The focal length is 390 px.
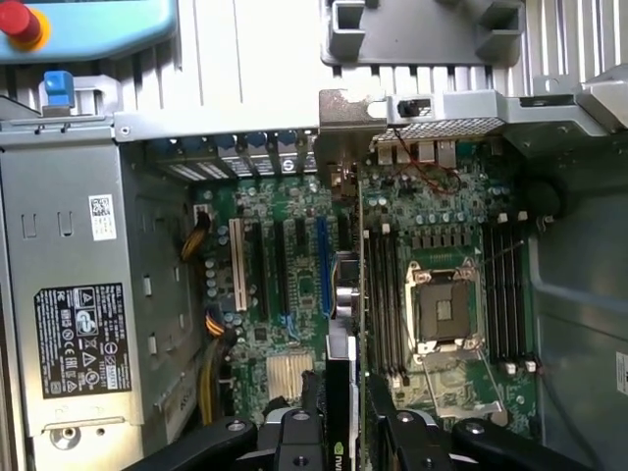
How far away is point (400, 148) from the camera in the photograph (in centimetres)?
36.1

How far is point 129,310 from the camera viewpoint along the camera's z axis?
22.3 centimetres

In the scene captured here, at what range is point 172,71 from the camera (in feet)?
1.248

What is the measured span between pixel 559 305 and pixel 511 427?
0.458ft

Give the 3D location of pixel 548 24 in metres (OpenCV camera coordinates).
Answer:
(0.249, -0.229, 0.404)

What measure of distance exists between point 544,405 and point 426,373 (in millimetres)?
122

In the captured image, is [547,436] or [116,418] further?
[547,436]

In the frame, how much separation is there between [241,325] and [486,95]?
280 millimetres

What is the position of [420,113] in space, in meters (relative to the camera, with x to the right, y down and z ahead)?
(0.063, -0.075, 0.227)

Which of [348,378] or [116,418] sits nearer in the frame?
[348,378]

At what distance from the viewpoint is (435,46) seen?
39.1cm

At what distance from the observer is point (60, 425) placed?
221 millimetres

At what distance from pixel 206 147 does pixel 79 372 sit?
15.7 cm

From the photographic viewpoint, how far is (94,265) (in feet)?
0.723

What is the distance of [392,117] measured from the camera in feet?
0.740

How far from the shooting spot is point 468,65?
39.7 centimetres

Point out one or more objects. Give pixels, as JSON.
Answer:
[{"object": "gpu", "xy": [345, 294]}]

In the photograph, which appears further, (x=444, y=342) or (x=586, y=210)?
(x=444, y=342)
